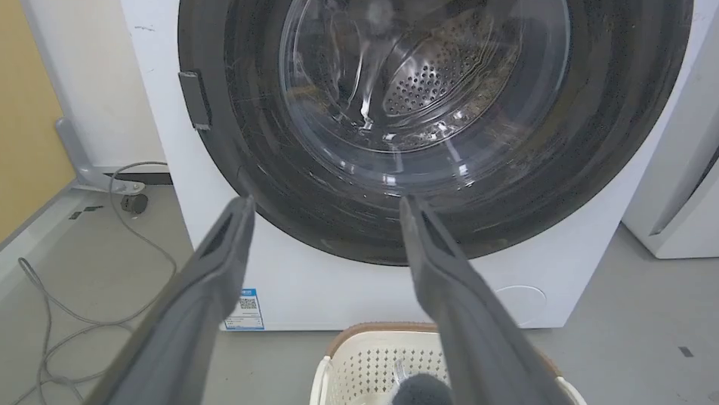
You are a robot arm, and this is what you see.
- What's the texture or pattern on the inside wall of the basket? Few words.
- Rows of small holes
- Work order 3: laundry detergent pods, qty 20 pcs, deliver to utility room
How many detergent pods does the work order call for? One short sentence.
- The work order calls for 20 pcs.
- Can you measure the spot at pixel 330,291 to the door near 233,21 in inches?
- Best guess: 16.2 inches.
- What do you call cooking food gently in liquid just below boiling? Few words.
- Simmering
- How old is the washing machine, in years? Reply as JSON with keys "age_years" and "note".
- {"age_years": null, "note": "can't tell from the photo"}
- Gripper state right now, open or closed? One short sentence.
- The gripper is open.
